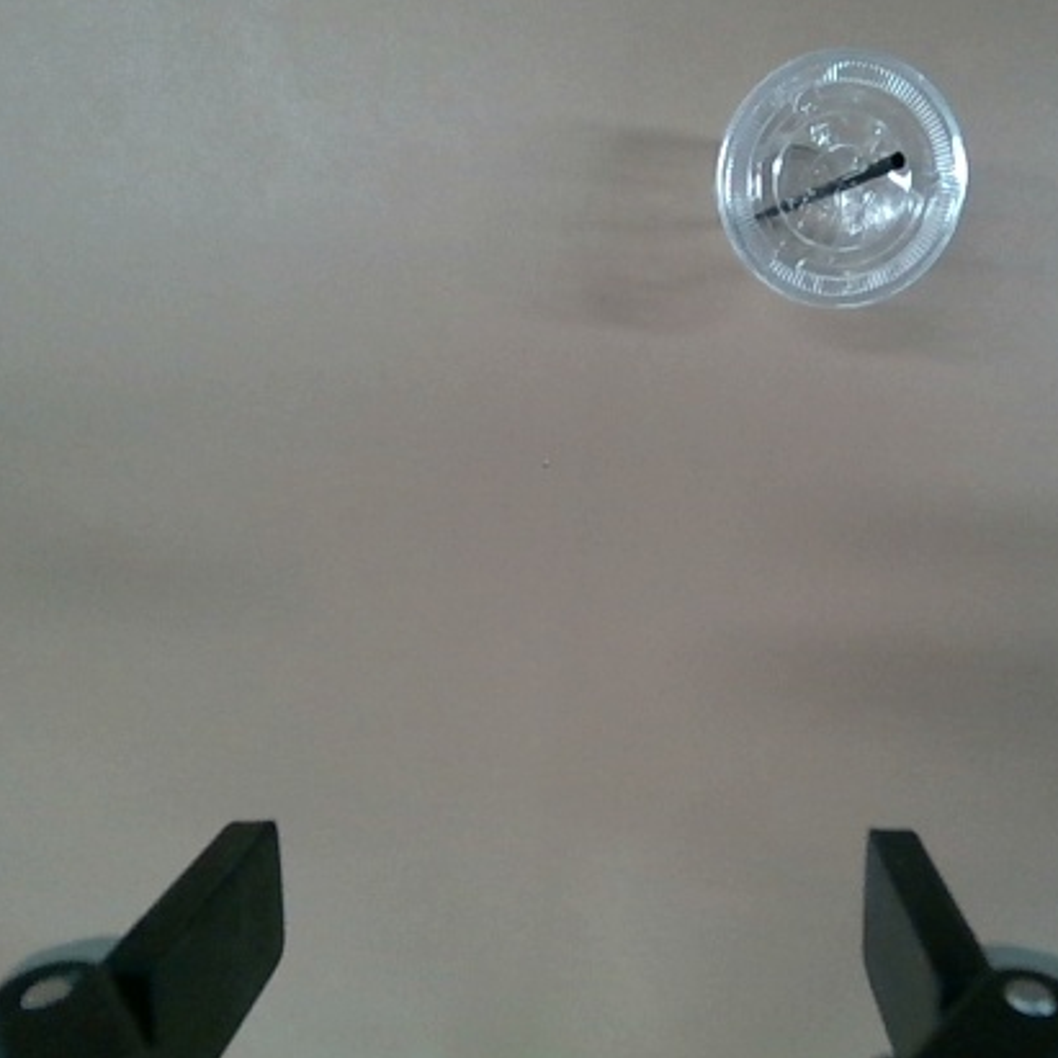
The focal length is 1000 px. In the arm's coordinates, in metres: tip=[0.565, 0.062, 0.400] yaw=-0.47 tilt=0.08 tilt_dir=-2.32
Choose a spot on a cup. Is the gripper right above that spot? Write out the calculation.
Cup: pixel (843, 178)
Where the gripper would land: (639, 460)
Gap right in the picture ≈ 0.084 m
Gap up in the picture ≈ 0.135 m
Picture right, in the arm's axes = (cos(yaw), sin(yaw)) = (cos(-0.47), sin(-0.47)) = (0.892, -0.453)
Picture up, in the arm's axes = (-sin(yaw), cos(yaw)) = (0.453, 0.892)
Move = gap right * picture right + gap up * picture up = 0.084 * (0.892, -0.453) + 0.135 * (0.453, 0.892) = (0.136, 0.082) m
New position = tip + move = (0.565, 0.062) + (0.136, 0.082) = (0.701, 0.144) m
Length of the move = sqrt(0.136^2 + 0.082^2) = 0.159 m
Lined up (within 0.02 m)? 0.159 >= 0.02, so no
